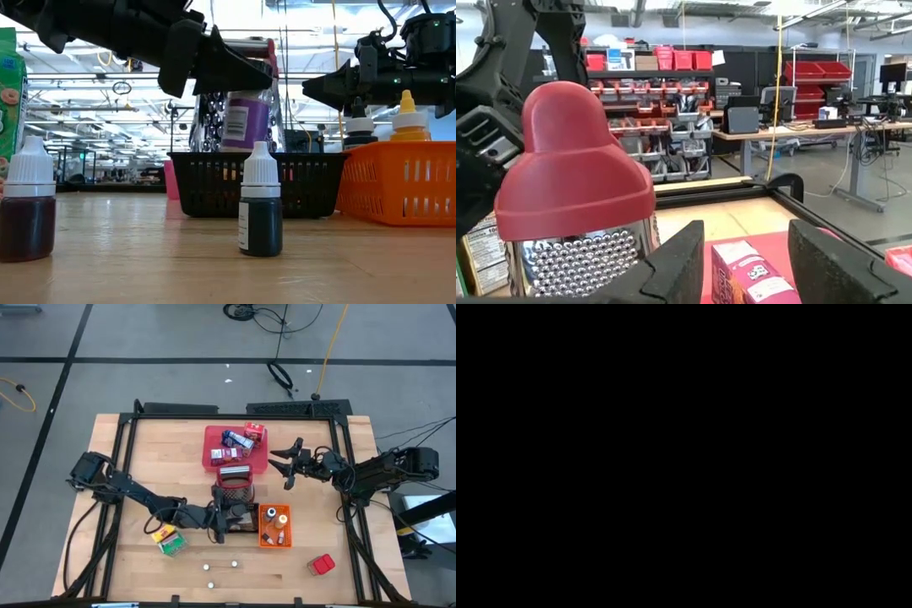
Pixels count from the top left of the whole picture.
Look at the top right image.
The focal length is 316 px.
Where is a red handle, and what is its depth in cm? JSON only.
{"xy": [574, 162], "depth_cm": 14.6}
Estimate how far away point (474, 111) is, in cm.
21.2
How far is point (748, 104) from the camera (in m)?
2.26
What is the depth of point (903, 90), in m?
4.56
